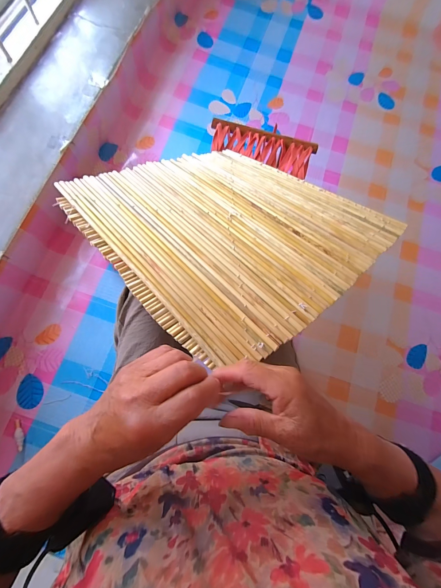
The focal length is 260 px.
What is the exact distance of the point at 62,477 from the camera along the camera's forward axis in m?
0.209

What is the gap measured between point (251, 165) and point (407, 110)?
0.860 metres

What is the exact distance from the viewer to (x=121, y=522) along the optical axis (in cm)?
22.7

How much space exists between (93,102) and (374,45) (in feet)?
3.774

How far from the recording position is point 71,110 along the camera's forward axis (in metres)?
0.757

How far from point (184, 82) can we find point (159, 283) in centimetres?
97.6

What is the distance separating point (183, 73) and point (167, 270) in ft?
3.253

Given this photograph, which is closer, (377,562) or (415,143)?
(377,562)

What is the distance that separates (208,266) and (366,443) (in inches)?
12.05

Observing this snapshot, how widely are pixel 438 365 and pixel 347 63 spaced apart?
3.865ft

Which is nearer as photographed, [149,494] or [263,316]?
[149,494]

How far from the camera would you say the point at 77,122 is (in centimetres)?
75.7

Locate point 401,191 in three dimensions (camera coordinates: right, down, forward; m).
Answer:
(0.643, -0.365, 0.936)

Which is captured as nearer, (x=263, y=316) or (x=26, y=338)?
(x=263, y=316)

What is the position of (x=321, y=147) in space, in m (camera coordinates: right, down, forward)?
(0.374, -0.543, 0.974)

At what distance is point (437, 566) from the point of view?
22.6cm

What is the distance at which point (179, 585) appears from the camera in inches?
6.95

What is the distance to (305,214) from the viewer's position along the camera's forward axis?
1.685 feet

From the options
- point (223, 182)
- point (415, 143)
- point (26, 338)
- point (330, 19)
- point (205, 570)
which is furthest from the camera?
point (330, 19)

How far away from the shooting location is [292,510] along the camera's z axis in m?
0.227

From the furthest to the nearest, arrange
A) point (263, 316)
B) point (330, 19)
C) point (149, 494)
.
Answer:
point (330, 19) > point (263, 316) > point (149, 494)

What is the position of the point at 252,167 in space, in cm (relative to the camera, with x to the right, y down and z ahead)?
(7.4, -29.6, 61.4)

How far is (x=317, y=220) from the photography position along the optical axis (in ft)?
1.649
